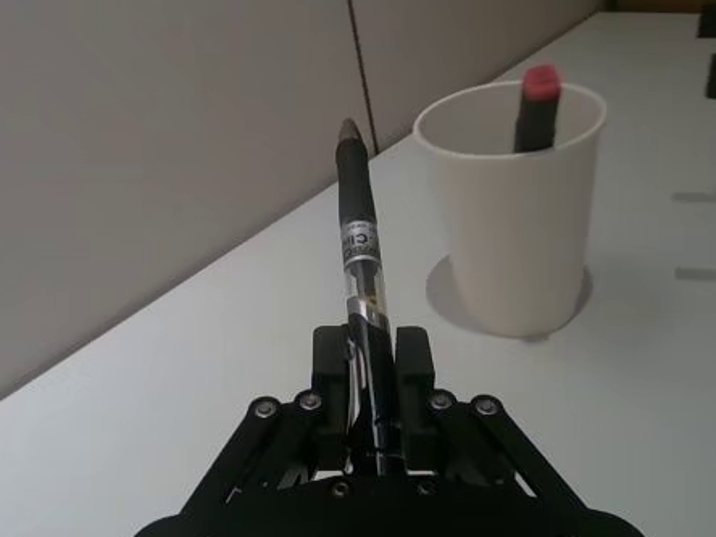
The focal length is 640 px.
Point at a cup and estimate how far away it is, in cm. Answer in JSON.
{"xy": [520, 226], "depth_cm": 28.7}
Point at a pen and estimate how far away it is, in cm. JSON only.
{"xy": [362, 257], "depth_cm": 19.3}
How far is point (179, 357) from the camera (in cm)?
37.3
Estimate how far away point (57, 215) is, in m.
0.369
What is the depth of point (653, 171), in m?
0.447
